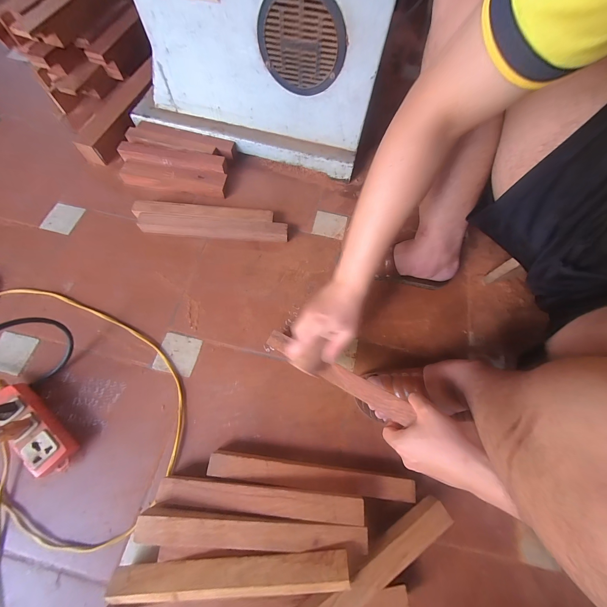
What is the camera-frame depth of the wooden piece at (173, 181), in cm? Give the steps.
Edge pixels: (119, 173), (224, 187)
True size across the line of sight ≈ 26.6 cm
Size in pixels = sqrt((224 - 119)^2 + (187 - 173)^2) = 106 px
Focal length ≈ 260 px
Distance from the camera = focal length * true size / size in pixels = 260 * 26.6 / 106 = 65.2 cm
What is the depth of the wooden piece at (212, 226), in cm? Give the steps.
Edge pixels: (137, 223), (288, 233)
True size across the line of sight ≈ 35.1 cm
Size in pixels = sqrt((288 - 137)^2 + (233 - 223)^2) = 151 px
Distance from the camera = focal length * true size / size in pixels = 260 * 35.1 / 151 = 60.4 cm
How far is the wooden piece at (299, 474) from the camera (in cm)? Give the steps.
Edge pixels: (208, 462), (415, 490)
True size across the line of sight ≈ 34.1 cm
Size in pixels = sqrt((415 - 208)^2 + (490 - 462)^2) = 209 px
Distance from the camera = focal length * true size / size in pixels = 260 * 34.1 / 209 = 42.4 cm
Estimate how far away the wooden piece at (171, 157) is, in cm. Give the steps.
Edge pixels: (117, 150), (225, 165)
True size across the line of sight ≈ 27.0 cm
Size in pixels = sqrt((225 - 117)^2 + (165 - 150)^2) = 109 px
Distance from the camera = focal length * true size / size in pixels = 260 * 27.0 / 109 = 64.4 cm
